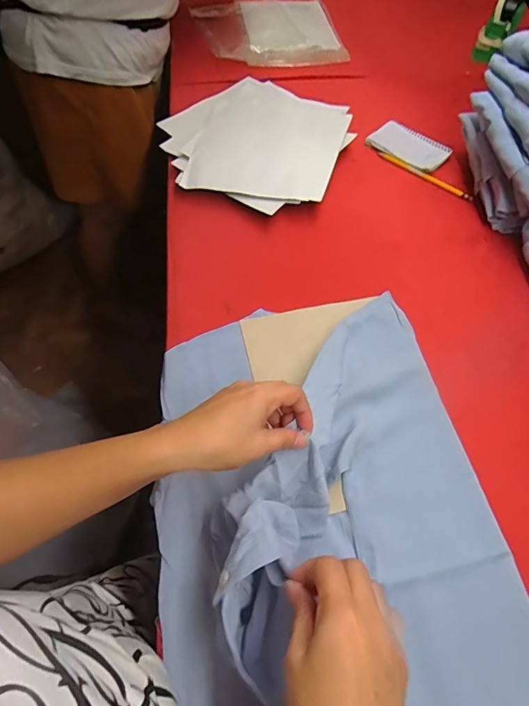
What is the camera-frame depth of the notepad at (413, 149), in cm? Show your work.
Opposite edges: (375, 130), (443, 164)
Real size across the view ≈ 13.6 cm
Size in the image = √((443 − 375)² + (164 − 130)²) = 76 px
Focal length ≈ 410 px
Depth = focal length × real size ÷ size in the image = 410 × 13.6 ÷ 76 = 73.4 cm
